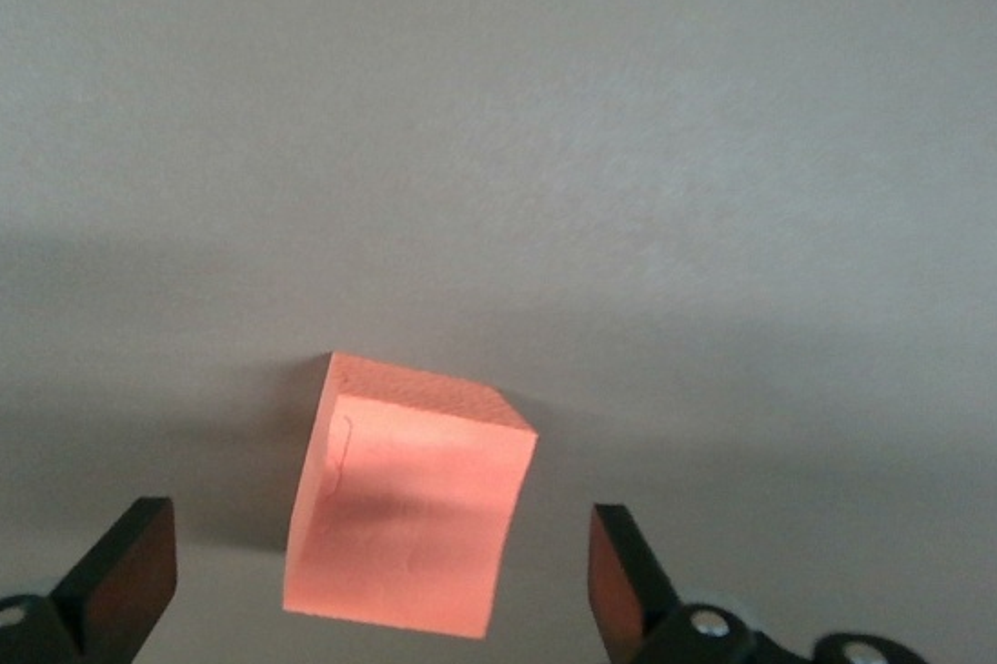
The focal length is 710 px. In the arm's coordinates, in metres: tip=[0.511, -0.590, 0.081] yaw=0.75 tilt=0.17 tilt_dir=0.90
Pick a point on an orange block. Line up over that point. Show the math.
Orange block: pixel (419, 455)
Where the gripper would land: (373, 502)
Gap right in the picture ≈ 0.013 m
Gap up in the picture ≈ 0.012 m
Picture right, in the arm's axes = (cos(yaw), sin(yaw)) = (cos(0.75), sin(0.75)) = (0.732, 0.682)
Picture up, in the arm's axes = (-sin(yaw), cos(yaw)) = (-0.682, 0.732)
Move = gap right · picture right + gap up · picture up = 0.013 · (0.732, 0.682) + 0.012 · (-0.682, 0.732) = (0.001, 0.018) m
New position = tip + move = (0.511, -0.590) + (0.001, 0.018) = (0.512, -0.572) m
Length of the move = √(0.001² + 0.018²) = 0.018 m
Lined up to begin with (within 0.02 m)? 0.018 < 0.02, so yes
